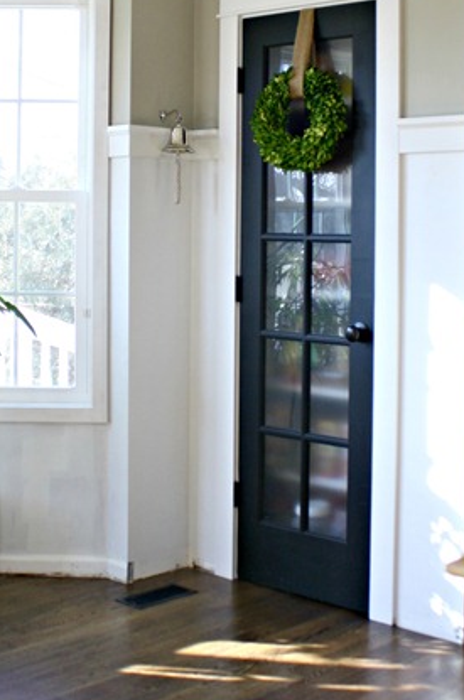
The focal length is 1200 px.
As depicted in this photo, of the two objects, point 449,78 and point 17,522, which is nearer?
point 449,78

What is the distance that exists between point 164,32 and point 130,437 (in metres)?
1.59

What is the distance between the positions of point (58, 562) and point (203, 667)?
43.3 inches

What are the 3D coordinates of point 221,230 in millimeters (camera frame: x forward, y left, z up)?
(4721, 40, 473)

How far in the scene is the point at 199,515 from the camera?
16.0ft

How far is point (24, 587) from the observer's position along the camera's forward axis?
4.60 metres

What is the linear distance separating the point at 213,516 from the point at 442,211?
5.16 ft

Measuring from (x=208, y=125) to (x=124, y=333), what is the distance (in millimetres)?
892

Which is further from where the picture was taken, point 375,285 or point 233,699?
point 375,285

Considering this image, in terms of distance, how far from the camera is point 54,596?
4.51m

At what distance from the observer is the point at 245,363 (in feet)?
15.4

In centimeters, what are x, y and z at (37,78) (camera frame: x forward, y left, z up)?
(469, 77, 107)

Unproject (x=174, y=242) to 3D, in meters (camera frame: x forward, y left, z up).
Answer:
(4.76, 0.23, 0.43)

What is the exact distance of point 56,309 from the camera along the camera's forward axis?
4759 millimetres

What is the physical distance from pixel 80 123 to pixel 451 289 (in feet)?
5.37

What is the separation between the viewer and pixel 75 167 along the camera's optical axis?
15.5 ft

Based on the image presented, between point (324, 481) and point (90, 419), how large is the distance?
946mm

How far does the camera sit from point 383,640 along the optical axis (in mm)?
4118

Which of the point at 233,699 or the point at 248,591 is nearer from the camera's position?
the point at 233,699

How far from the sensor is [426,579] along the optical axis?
4.17 m

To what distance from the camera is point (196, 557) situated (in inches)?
193
